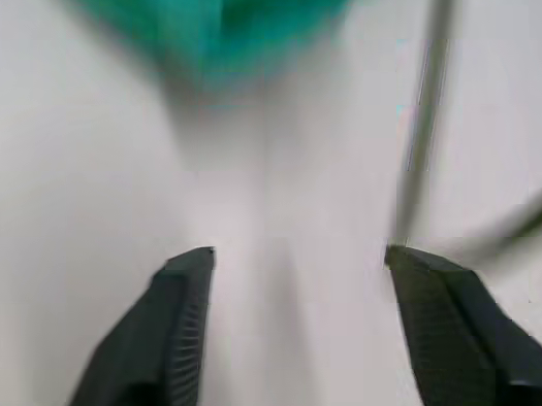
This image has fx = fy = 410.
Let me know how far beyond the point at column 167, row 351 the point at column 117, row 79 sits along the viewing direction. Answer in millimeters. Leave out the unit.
70

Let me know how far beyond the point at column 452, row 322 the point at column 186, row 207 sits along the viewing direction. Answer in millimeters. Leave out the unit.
69

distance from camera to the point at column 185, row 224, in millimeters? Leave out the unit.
137

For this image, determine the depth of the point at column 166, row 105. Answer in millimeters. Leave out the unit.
139

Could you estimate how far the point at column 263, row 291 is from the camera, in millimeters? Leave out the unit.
150

